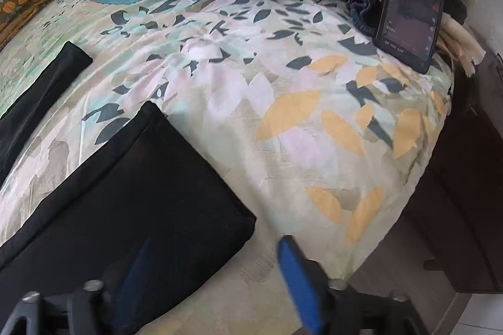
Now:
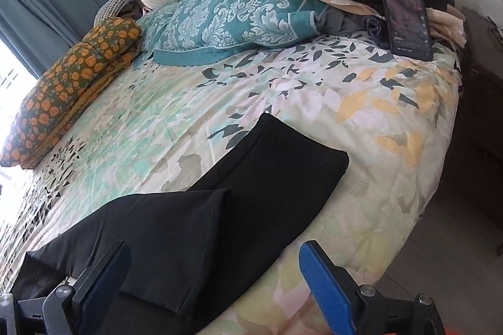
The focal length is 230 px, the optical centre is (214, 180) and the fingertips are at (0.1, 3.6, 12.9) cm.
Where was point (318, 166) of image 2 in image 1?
[207, 220]
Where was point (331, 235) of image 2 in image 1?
[200, 324]
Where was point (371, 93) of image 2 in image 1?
[327, 100]
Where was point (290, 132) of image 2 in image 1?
[176, 142]
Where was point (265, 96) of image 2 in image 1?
[167, 64]
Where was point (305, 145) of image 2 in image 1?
[196, 172]
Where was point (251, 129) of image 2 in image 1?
[130, 120]
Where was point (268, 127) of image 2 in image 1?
[149, 127]
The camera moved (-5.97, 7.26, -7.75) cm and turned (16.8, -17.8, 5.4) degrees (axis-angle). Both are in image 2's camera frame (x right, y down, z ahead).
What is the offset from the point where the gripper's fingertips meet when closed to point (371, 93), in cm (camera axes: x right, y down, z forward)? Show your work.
In image 1: (327, 100)
Lens distortion: too large to triangulate
Depth ~ 20.3 cm
Right of the camera ~ 18.0 cm
Down from the camera ~ -10.0 cm
From the fingertips = (right, down, depth) - fingertips = (18.0, -10.0, 20.3) - (0.1, 3.6, 12.9) = (17.9, -13.6, 7.4) cm
Between the fingers? no
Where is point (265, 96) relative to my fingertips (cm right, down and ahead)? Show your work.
In image 1: (167, 64)
Lens distortion: large, but it mostly cancels out here
Corrected for the turn = (167, 64) rotated by (-16.8, 17.8, -5.4) degrees = (234, 142)
Parallax in y = 142 - 96 = 46 px
Pixels from centre = 142 - 180 = -38 px
Depth = (focal length * move down - pixels from centre * move ahead) / parallax = (230 * 7.26 - (-38) * (-7.75)) / 46 = (1669.8 - 294.5) / 46 = 1375.3 / 46 = 29.9 cm
Right of the camera ~ 7.2 cm
Down from the camera ~ -11.7 cm
From the fingertips = (right, down, depth) - fingertips = (7.2, -11.7, 29.9) - (0.1, 3.6, 12.9) = (7.1, -15.3, 17.0) cm
Between the fingers? no
